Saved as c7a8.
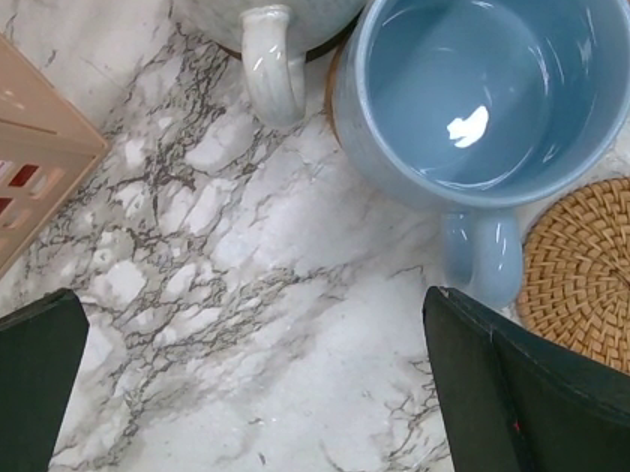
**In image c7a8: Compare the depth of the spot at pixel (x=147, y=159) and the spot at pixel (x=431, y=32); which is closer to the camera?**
The spot at pixel (x=431, y=32).

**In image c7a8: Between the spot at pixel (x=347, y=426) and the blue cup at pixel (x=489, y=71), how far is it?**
Roughly 7.2 inches.

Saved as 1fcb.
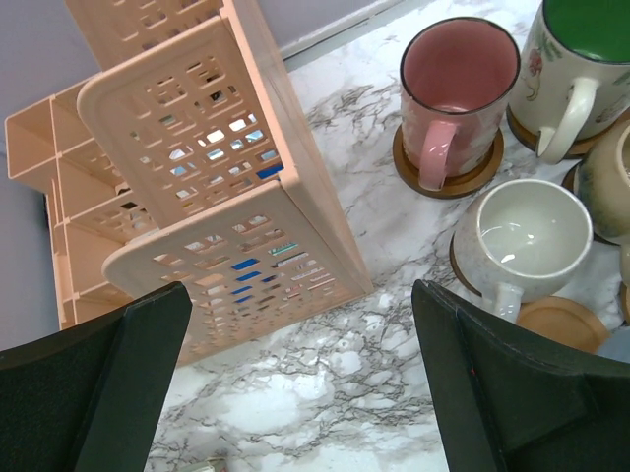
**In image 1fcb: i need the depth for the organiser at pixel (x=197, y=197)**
Roughly 10.5 inches.

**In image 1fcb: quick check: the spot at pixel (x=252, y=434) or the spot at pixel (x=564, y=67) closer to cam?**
The spot at pixel (x=564, y=67).

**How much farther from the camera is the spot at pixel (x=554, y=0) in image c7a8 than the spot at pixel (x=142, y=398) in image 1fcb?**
4.3 inches.

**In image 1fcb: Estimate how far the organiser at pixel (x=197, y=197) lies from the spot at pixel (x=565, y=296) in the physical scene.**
Roughly 12.8 inches.

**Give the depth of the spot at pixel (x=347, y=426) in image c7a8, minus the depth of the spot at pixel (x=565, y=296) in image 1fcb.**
-1.9 inches.

